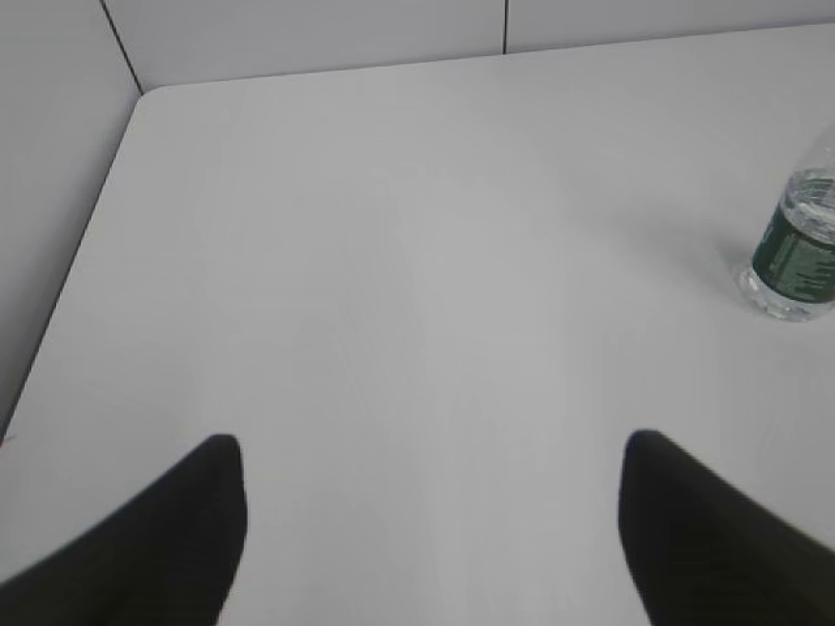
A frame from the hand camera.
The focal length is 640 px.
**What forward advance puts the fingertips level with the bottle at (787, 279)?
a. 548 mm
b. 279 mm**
b

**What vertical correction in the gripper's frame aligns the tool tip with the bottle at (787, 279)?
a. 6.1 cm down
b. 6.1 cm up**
a

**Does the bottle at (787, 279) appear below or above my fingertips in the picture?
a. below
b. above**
b

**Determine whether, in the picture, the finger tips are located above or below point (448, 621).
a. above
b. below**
a

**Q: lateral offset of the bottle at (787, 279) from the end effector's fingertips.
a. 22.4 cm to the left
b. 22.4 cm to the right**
b

